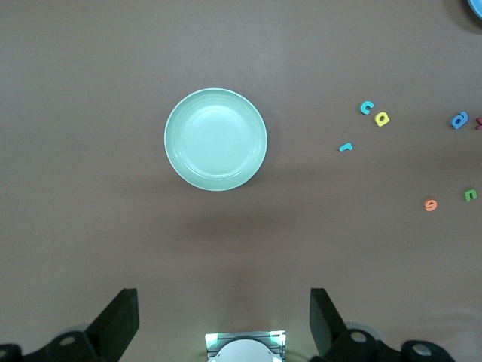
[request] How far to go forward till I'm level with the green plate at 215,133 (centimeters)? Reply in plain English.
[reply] The approach-axis offset between the TCP and the green plate at 215,133 is 42.9 centimeters.
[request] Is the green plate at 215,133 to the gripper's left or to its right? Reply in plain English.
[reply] Horizontally, the green plate at 215,133 is offset from the gripper to the left.
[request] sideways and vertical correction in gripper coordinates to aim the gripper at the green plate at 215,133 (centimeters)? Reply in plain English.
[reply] The in-plane displacement from the gripper axis to the green plate at 215,133 amounts to 4.7 centimeters left and 12.5 centimeters up.
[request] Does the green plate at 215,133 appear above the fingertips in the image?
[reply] Yes.
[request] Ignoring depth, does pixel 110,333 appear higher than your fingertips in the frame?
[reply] No.
